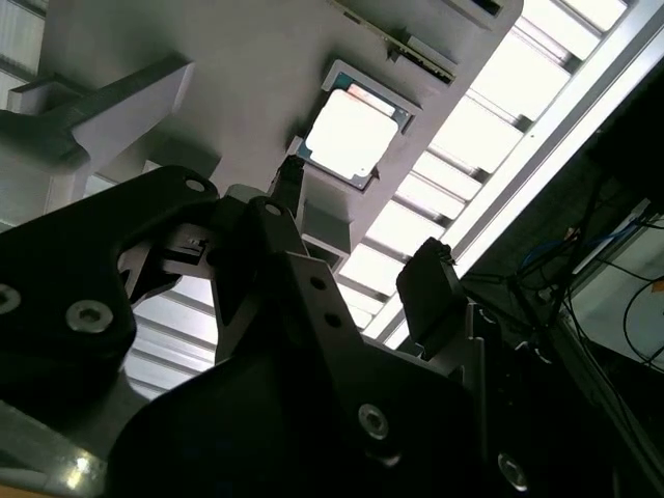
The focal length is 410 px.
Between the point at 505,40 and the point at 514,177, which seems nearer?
the point at 505,40

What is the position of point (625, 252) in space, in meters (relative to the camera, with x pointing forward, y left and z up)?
(1.138, -0.824, -0.016)

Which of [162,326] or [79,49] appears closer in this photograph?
[79,49]

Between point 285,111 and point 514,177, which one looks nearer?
point 285,111

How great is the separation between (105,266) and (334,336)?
43 mm

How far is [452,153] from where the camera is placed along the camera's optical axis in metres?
0.263

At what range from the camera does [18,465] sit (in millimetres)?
52

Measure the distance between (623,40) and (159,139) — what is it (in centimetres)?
27.3

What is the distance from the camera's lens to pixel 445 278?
13.4 centimetres

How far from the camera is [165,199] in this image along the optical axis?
96mm

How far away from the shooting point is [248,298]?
0.317 ft

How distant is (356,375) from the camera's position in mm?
70

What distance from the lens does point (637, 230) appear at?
1104mm

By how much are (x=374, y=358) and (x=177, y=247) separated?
0.180 ft

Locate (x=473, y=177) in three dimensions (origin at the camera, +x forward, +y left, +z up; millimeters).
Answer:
(274, -96, 46)

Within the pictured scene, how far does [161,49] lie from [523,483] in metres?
0.250

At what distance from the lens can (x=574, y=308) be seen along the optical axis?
4.125 ft

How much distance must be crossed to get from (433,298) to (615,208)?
1.315 m

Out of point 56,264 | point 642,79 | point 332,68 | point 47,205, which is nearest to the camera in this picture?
point 56,264

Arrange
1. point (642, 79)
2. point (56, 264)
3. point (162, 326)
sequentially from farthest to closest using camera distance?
point (162, 326), point (642, 79), point (56, 264)

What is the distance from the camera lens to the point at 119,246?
7.8cm

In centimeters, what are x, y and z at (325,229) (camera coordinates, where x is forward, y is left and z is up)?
(26.0, 0.3, 1.1)
